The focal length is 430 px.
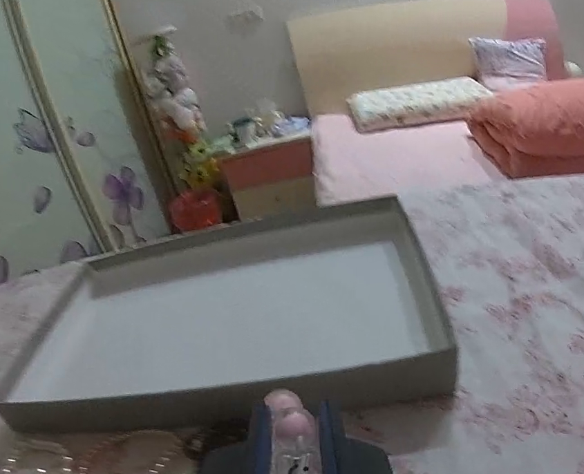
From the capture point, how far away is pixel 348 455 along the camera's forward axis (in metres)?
0.085

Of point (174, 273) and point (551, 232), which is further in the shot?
point (174, 273)

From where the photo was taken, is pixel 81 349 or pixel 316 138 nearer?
pixel 81 349

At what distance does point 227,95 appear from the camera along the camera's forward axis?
222.6 cm

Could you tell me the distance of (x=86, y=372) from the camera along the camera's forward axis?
301mm

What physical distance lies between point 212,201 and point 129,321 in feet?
5.824

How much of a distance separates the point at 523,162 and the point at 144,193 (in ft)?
5.733

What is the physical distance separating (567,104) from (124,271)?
121.2 cm

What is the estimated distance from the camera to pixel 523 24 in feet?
6.022

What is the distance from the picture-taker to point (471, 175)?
1.203 metres

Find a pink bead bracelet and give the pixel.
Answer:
(290, 432)

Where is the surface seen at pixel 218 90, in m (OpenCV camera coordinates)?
(-0.398, -0.810, 2.215)

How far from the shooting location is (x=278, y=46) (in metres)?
2.095

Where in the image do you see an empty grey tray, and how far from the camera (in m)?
[221, 394], 0.209 m

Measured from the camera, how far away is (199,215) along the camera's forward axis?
6.774ft

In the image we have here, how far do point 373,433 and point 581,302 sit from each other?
0.565ft

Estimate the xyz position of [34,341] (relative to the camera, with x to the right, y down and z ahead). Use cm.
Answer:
(-22.5, 8.2, 31.4)

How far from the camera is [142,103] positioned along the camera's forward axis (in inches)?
86.05

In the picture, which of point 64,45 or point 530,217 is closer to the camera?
point 530,217
